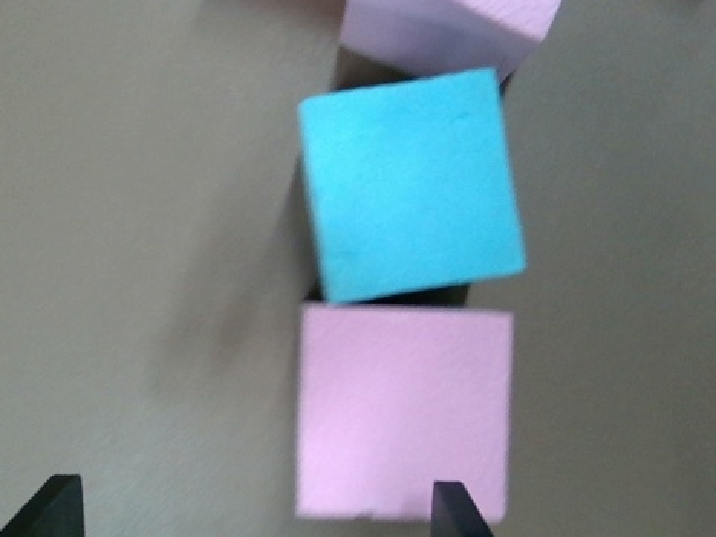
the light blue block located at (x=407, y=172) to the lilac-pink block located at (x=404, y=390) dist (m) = 0.06
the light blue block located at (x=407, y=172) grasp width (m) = 0.06
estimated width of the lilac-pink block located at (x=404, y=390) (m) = 0.06
